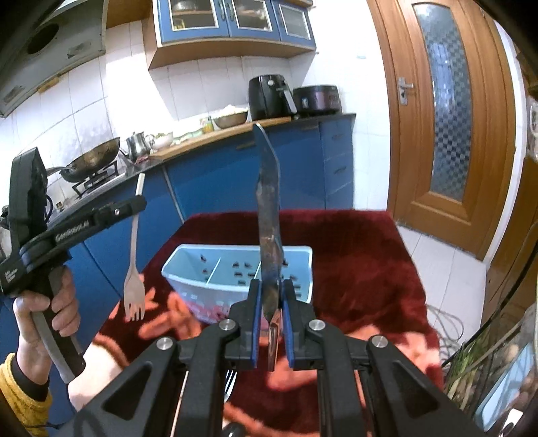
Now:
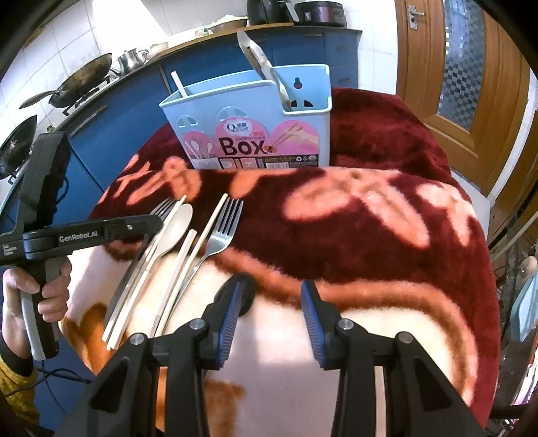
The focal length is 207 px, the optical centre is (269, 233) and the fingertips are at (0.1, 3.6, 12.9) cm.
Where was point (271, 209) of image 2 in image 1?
[257, 379]
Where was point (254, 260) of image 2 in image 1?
[244, 414]
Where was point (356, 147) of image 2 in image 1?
[337, 304]
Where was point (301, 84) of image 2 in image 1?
[288, 263]
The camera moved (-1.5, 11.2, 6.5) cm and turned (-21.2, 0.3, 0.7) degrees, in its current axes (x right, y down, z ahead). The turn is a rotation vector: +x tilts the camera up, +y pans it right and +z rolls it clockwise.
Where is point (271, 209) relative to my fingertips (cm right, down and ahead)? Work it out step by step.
Match in image 1: (257, 379)
Lens distortion: too large to triangulate
Depth ~ 19.3 cm
Right of the camera = (x - centre x) * depth / focal length = (271 - 269) * 19.3 / 207 = 0.2 cm
Down from the camera = (y - centre y) * depth / focal length = (209 - 233) * 19.3 / 207 = -2.2 cm
Offset = (right, down, depth) - fingertips = (0.2, -2.2, 19.3) - (0.1, 3.6, 12.9) = (0.1, -5.8, 6.4) cm
Between the fingers? no
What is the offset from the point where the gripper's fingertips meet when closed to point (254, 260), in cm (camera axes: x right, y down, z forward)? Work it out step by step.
Match in image 1: (244, 414)
Lens distortion: too large to triangulate
Depth ~ 16.6 cm
Right of the camera = (x - centre x) * depth / focal length = (254 - 269) * 16.6 / 207 = -1.2 cm
Down from the camera = (y - centre y) * depth / focal length = (260 - 233) * 16.6 / 207 = 2.2 cm
Offset = (right, down, depth) - fingertips = (-1.2, 2.2, 16.6) - (0.1, 3.6, 12.9) = (-1.3, -1.4, 3.7) cm
Between the fingers? no
